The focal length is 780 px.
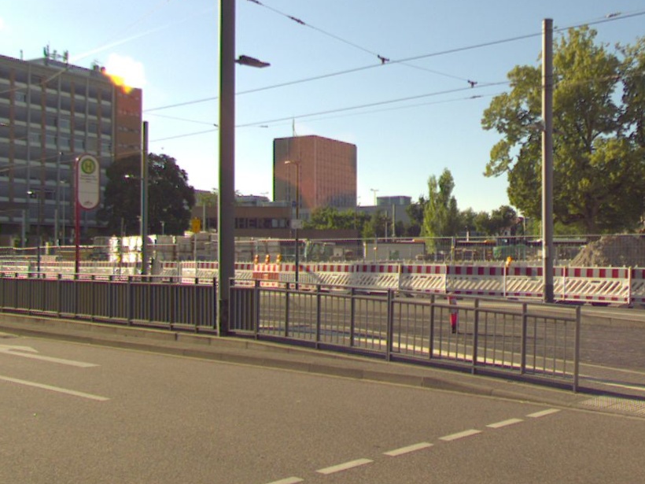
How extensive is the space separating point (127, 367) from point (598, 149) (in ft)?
183

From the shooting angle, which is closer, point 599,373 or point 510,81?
point 599,373

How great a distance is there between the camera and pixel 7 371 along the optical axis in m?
12.4

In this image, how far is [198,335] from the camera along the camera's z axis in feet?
44.7

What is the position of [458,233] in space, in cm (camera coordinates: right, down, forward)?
(1049, -67, 5904)

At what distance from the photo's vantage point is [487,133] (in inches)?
2817

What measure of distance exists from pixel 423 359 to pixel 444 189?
160 ft

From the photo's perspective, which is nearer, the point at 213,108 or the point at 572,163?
the point at 213,108

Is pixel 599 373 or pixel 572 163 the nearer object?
pixel 599 373

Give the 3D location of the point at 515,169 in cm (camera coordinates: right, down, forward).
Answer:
(1733, -631, 6860)

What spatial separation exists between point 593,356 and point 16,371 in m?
9.32

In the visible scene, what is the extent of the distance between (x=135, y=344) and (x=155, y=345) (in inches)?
26.0

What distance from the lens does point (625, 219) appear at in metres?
63.8

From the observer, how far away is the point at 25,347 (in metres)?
16.4

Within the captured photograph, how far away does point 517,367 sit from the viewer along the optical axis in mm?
10926

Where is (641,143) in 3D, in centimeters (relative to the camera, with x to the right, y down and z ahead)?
(2816, -845, 6660)

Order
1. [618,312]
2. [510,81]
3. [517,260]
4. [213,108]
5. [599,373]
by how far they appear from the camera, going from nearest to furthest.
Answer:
[599,373], [213,108], [618,312], [517,260], [510,81]

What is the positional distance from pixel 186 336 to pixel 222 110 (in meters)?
3.83

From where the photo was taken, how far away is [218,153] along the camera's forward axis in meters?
13.3

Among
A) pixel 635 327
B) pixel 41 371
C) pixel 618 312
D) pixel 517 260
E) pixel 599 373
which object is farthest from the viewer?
pixel 517 260

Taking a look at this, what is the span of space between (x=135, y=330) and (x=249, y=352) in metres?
3.53

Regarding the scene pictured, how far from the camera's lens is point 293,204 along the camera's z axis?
1096 inches

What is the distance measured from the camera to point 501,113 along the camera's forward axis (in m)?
71.6
